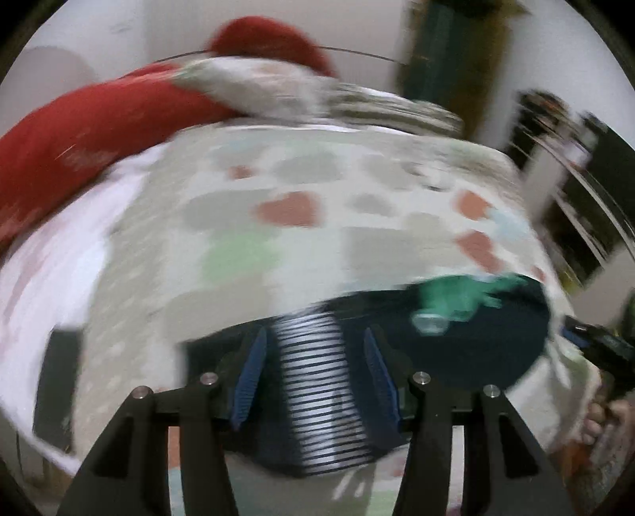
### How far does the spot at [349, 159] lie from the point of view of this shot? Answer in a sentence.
Relative to the camera, the spot at [349, 159] sits at a depth of 435 mm.

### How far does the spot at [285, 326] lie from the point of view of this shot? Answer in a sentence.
Relative to the camera, the spot at [285, 326] sits at a depth of 205 mm.

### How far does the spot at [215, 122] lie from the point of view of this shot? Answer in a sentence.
Relative to the camera, the spot at [215, 122] sits at a depth of 527 mm.

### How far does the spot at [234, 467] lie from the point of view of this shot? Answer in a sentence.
Relative to the camera, the spot at [234, 467] sits at a depth of 139 mm.

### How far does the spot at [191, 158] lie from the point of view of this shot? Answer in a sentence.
Relative to the camera, the spot at [191, 158] sits at a depth of 395 mm.

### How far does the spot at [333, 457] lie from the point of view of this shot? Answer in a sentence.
Relative to the camera, the spot at [333, 457] sits at a depth of 138 mm.

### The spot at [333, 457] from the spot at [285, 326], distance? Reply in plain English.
Straight-line distance, the spot at [333, 457] to the spot at [285, 326]: 117 mm.

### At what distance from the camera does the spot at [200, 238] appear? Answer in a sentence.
The spot at [200, 238] is at a depth of 284 mm.

